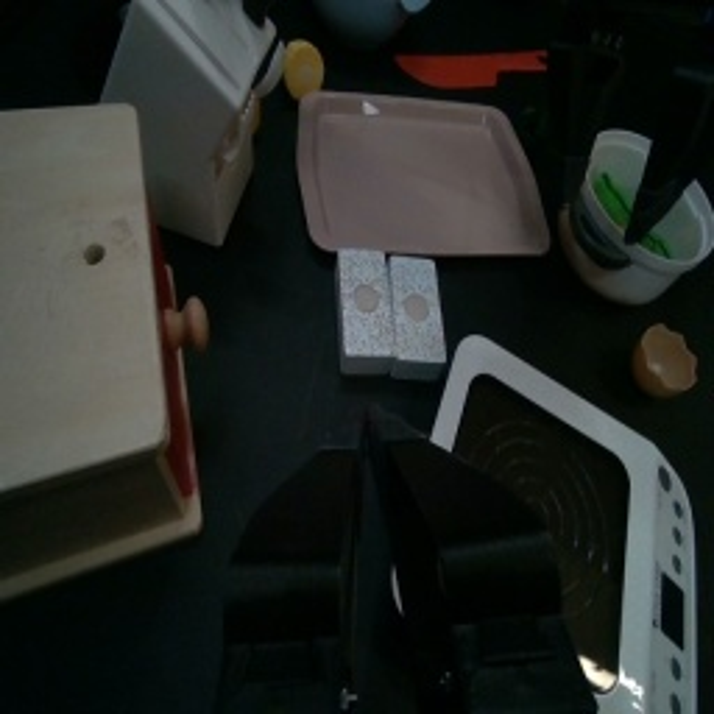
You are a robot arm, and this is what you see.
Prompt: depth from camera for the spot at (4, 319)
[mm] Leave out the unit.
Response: 186

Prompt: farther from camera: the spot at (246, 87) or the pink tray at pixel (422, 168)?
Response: pink tray at pixel (422, 168)

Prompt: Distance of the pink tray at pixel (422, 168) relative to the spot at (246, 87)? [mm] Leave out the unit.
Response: 223

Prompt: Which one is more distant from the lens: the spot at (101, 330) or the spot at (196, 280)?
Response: spot at (196, 280)

